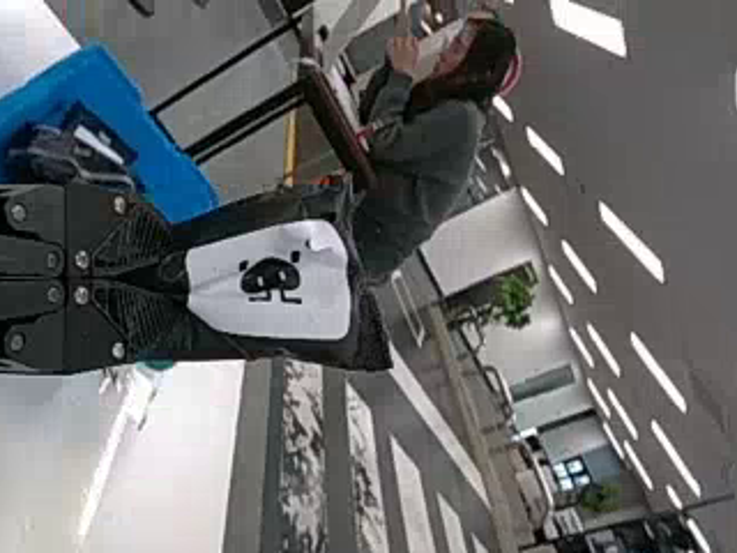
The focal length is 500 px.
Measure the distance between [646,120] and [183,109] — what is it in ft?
10.690

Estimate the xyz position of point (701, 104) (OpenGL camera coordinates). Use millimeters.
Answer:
(2004, 1039, -3129)

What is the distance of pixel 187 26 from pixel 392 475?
345.7cm

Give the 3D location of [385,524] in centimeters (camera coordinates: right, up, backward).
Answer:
(9.7, -146.0, -295.3)

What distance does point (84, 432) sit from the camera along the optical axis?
0.401 m

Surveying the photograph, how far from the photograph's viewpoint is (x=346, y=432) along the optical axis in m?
3.018

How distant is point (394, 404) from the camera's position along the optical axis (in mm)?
4332

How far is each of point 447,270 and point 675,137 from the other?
14.984 ft

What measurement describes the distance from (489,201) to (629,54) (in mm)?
4101

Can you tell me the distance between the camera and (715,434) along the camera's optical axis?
16.450ft

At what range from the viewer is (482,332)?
7.977m

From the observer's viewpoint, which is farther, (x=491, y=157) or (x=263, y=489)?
(x=491, y=157)

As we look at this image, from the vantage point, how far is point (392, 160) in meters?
1.468

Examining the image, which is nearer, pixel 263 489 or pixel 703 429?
pixel 263 489

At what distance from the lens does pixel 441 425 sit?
18.404ft

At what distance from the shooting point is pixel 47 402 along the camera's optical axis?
38.0 cm

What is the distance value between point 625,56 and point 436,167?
3.015m

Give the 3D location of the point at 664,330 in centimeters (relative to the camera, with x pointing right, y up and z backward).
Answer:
(295.8, -54.3, -519.0)

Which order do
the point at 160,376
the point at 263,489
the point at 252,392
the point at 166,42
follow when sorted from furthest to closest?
the point at 166,42 > the point at 252,392 > the point at 263,489 > the point at 160,376

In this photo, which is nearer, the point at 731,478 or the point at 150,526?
the point at 150,526

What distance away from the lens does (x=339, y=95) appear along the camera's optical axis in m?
1.373

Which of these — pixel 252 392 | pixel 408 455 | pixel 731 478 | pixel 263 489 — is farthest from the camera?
pixel 731 478

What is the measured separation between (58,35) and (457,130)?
1.025 m
